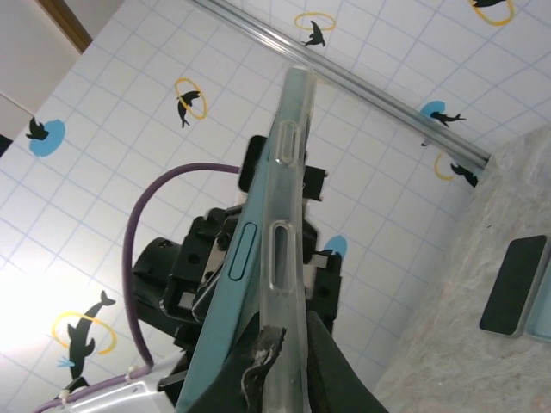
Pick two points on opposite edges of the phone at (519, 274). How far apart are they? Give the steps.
True span ≈ 14.5 cm
Opposite edges: (498, 333), (534, 236)
Apparent span = √((534 - 498)² + (333 - 236)²) = 103 px
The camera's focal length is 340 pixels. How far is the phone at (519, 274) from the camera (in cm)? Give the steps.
Depth = focal length × true span / apparent span = 340 × 14.5 / 103 = 47.9 cm
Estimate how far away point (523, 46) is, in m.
0.525
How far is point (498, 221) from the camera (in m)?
0.586
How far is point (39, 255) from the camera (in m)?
0.718
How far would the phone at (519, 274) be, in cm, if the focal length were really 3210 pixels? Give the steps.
Depth = focal length × true span / apparent span = 3210 × 14.5 / 103 = 451.9 cm
